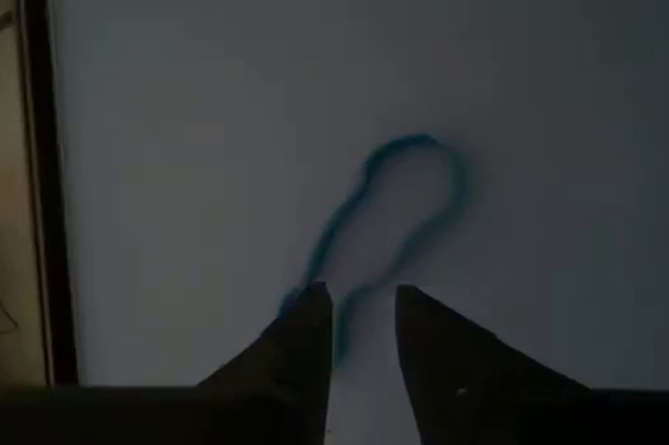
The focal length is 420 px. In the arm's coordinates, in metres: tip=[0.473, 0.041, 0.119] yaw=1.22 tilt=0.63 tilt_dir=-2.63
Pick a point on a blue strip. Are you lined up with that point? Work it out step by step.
Blue strip: pixel (401, 146)
Spot straight below the gripper: (456, 281)
Offset right in the picture ≈ -0.025 m
Offset up in the picture ≈ 0.069 m
Picture right, in the arm's axes = (cos(yaw), sin(yaw)) = (cos(1.22), sin(1.22)) = (0.344, 0.939)
Picture up, in the arm's axes = (-sin(yaw), cos(yaw)) = (-0.939, 0.344)
Move = offset right × picture right + offset up × picture up = -0.025 × (0.344, 0.939) + 0.069 × (-0.939, 0.344) = (-0.073, 0.000) m
New position = tip + move = (0.473, 0.041) + (-0.073, 0.000) = (0.400, 0.041) m
Distance to move = √((-0.073)² + 0.000²) = 0.073 m
Lined up (within 0.02 m)? 0.073 ≥ 0.02, so no
